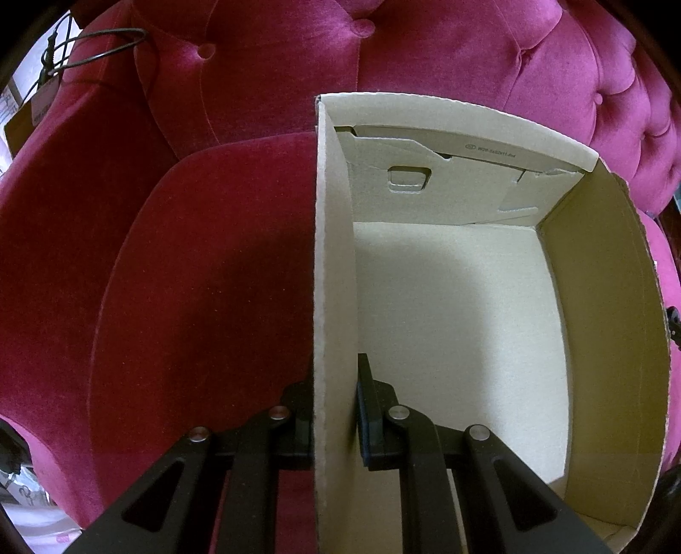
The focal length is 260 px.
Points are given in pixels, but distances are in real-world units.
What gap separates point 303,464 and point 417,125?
16.7 centimetres

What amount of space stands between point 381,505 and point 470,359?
0.12 m

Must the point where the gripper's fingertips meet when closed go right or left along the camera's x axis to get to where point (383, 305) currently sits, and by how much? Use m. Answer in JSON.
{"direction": "right", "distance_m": 0.034}

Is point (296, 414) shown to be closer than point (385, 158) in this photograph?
Yes

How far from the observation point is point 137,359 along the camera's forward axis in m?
0.18

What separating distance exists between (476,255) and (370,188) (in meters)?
0.11

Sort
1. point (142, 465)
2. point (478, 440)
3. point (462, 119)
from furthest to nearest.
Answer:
point (142, 465)
point (462, 119)
point (478, 440)

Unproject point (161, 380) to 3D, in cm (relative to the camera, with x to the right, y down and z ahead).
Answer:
(-14.4, 7.0, 17.1)

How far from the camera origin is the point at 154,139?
0.830ft

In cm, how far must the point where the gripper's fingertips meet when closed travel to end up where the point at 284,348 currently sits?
6.1

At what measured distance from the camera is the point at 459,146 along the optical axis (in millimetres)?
134

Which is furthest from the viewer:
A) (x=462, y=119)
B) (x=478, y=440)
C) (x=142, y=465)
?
(x=142, y=465)

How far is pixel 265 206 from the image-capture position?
23.1 cm

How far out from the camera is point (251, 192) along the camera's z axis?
0.787ft

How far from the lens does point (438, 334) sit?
0.589 feet

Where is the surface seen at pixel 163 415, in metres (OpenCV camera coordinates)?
(-0.140, 0.097, 0.161)

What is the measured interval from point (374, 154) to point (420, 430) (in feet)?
0.49

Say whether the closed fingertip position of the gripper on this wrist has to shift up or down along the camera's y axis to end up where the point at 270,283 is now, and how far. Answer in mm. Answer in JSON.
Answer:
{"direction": "up", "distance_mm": 43}

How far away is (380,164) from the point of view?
15.5 cm

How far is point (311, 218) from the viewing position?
222 millimetres

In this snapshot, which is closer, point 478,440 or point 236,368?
point 478,440

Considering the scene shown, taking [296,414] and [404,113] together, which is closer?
[296,414]

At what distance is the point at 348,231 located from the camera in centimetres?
11.6

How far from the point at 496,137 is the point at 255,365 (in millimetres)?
223

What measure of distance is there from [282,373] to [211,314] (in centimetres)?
7.5

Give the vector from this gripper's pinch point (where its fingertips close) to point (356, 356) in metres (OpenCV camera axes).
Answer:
(0.008, -0.010, -0.028)

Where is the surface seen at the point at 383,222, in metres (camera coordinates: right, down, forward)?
(0.039, -0.061, 0.213)
